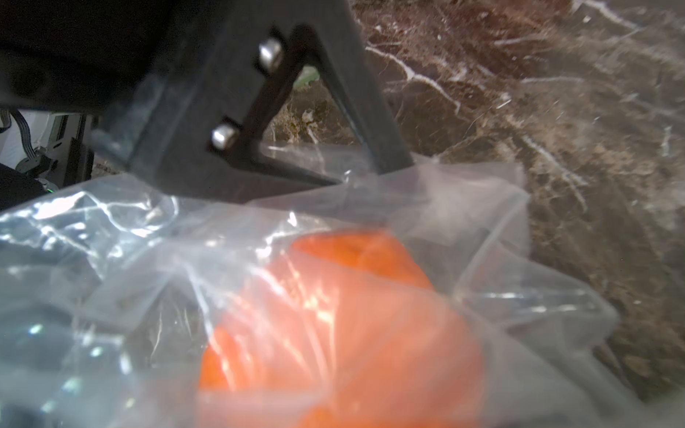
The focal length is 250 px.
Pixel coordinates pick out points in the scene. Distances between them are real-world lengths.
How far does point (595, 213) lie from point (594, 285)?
4.2cm

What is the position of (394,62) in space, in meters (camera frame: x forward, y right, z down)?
(0.242, 0.052, -0.140)

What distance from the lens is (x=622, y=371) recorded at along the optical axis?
0.368ft

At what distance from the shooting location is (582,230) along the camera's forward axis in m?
0.141

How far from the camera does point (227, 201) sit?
0.067 m

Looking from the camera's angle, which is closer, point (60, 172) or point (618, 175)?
point (618, 175)

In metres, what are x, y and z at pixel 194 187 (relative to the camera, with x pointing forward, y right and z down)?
(0.062, -0.037, -0.006)

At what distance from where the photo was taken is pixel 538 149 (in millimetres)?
169

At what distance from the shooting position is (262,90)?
0.060 metres

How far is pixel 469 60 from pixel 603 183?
0.140m

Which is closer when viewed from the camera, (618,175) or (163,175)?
(163,175)

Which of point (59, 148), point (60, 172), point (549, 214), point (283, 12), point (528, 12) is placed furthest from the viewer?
point (59, 148)

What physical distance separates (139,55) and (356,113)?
0.161 feet

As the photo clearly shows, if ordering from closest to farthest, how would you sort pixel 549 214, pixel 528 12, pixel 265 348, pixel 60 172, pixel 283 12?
pixel 283 12 < pixel 265 348 < pixel 549 214 < pixel 528 12 < pixel 60 172

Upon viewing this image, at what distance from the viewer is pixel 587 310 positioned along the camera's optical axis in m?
0.124

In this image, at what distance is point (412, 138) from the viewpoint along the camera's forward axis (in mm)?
196

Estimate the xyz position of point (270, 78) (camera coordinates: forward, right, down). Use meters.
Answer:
(0.062, -0.018, -0.032)

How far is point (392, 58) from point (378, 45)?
0.027 metres

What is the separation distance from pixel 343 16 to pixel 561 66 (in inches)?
9.25

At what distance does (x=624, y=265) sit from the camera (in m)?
0.130

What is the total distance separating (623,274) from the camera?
0.128 meters

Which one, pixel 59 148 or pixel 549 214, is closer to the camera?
pixel 549 214

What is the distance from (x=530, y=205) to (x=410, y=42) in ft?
0.631
